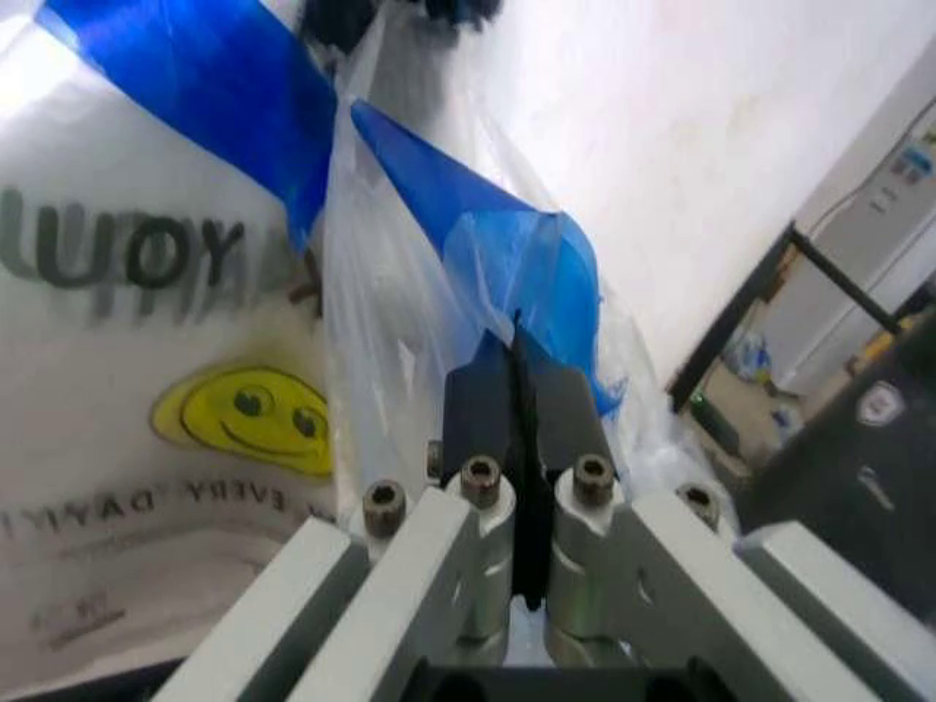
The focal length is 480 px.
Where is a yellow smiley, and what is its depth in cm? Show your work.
Position in the image: (258, 413)
Endpoints: (238, 454), (259, 368)
Span in pixels = √((259 − 238)² + (454 − 368)²) = 89 px
True span ≈ 5.5 cm
Depth = focal length × true span / span in pixels = 480 × 5.5 / 89 = 29.7 cm
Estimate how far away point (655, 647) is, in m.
0.074
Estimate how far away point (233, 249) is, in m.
0.236
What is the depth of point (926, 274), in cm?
232.5
